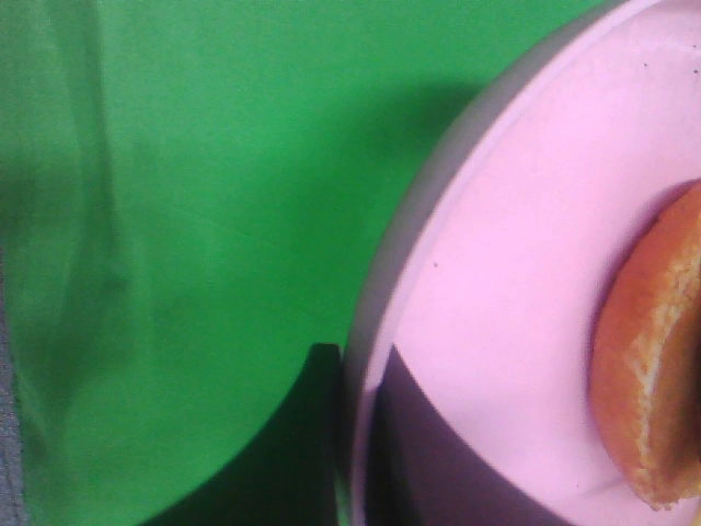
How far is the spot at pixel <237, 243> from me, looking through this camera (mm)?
213 mm.
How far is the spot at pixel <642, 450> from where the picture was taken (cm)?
14.4 cm.
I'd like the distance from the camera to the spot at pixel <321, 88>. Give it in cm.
21.2 cm.
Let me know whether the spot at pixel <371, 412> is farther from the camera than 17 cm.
Nope.
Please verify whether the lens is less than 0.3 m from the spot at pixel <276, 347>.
Yep.
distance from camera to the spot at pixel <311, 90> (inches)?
8.3 in.
